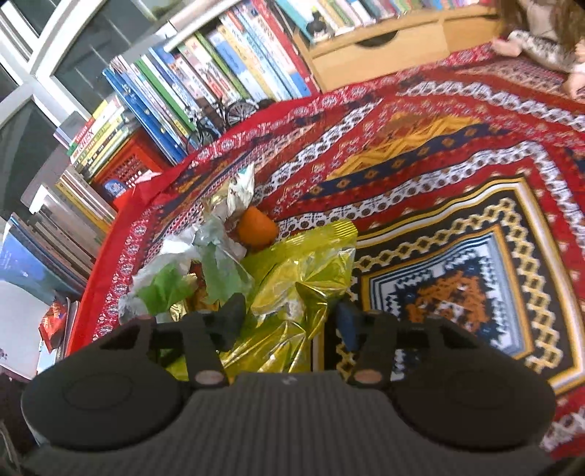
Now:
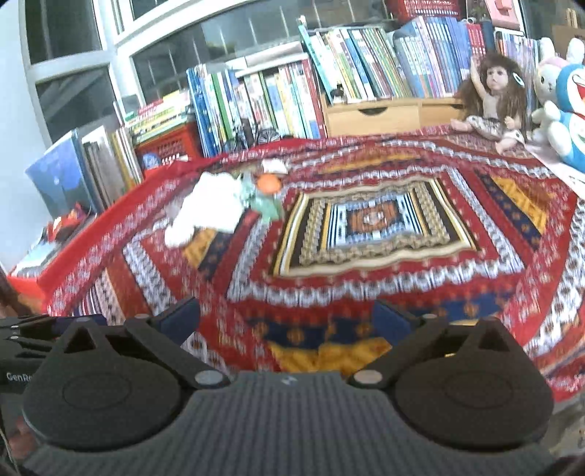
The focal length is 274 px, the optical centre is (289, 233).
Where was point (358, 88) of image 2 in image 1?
[344, 10]
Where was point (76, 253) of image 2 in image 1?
hidden
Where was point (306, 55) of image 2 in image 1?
out of view
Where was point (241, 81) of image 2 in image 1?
[177, 54]
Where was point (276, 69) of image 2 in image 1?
[217, 20]
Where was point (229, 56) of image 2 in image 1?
[159, 23]
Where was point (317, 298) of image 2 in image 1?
out of view
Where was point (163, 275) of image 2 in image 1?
hidden
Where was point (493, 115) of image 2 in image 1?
[548, 34]
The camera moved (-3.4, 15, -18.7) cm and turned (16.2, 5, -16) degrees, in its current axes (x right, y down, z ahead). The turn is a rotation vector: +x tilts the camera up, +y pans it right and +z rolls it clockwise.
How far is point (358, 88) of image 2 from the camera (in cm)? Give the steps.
In image 1: (344, 10)
Lens distortion: too large to triangulate
Depth by eye ≈ 65.2 cm
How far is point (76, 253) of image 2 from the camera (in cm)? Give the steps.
In image 1: hidden, so can't triangulate
Depth by eye ≈ 40.0 cm
